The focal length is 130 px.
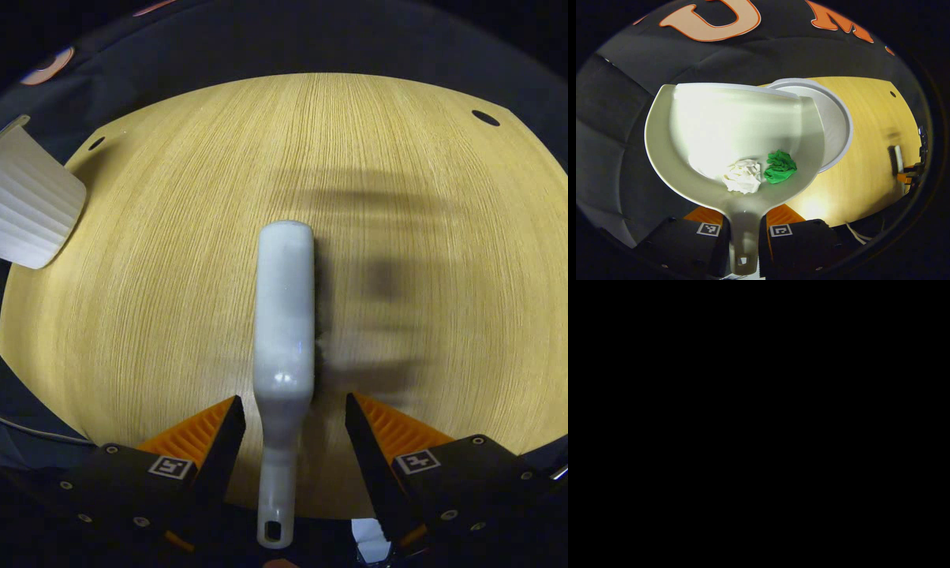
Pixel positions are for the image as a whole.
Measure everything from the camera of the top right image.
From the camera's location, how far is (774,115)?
16.0 centimetres

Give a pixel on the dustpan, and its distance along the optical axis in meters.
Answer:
(712, 132), 0.140 meters

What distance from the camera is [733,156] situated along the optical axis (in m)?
0.144

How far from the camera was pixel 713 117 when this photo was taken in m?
0.140

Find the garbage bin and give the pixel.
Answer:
(837, 124)

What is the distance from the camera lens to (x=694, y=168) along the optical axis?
5.04 inches

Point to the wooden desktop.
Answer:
(868, 128)

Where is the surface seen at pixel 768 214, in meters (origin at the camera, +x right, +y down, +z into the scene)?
(0.008, 0.075, 0.092)

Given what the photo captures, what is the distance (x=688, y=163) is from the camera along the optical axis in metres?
0.126

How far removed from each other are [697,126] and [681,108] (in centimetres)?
3.6

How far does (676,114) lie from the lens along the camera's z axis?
0.125 meters

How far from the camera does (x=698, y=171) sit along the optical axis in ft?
0.422

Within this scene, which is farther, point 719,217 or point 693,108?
point 693,108

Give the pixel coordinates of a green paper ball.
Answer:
[780, 167]

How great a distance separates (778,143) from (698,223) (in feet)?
0.442

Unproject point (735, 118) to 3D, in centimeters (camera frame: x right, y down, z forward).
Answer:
(-3.3, -3.1, 14.7)

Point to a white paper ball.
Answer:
(743, 177)

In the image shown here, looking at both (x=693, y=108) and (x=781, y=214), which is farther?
(x=693, y=108)

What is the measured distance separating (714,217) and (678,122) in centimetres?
12.8

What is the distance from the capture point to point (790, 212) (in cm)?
9.4

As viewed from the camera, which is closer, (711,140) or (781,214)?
(781,214)

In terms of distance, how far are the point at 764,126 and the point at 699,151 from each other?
8.7 cm
